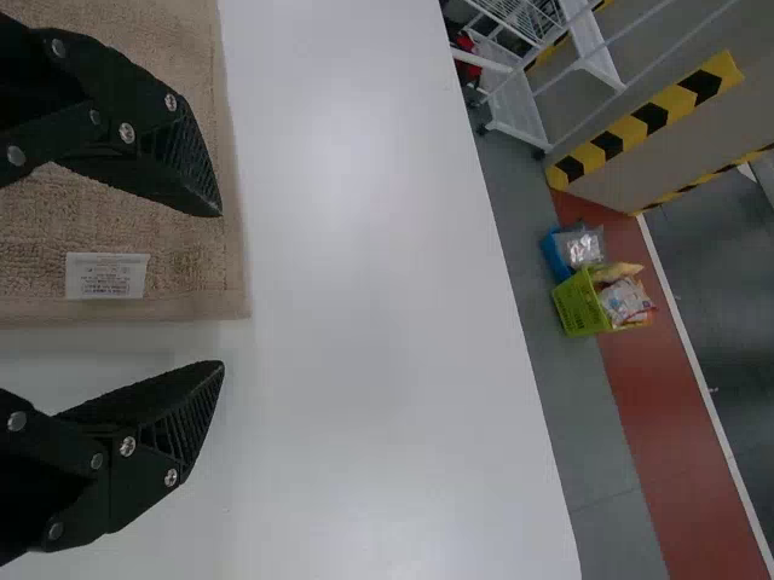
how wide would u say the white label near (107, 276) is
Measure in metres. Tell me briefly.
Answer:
A gripper closing on the white label near (107, 276) needs an opening of about 0.019m.
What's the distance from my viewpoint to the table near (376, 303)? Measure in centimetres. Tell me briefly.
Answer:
Along the camera's viewing axis, the table near (376, 303) is 27.4cm out.
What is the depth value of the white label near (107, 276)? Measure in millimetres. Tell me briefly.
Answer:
Relative to the camera, the white label near (107, 276) sits at a depth of 191mm.
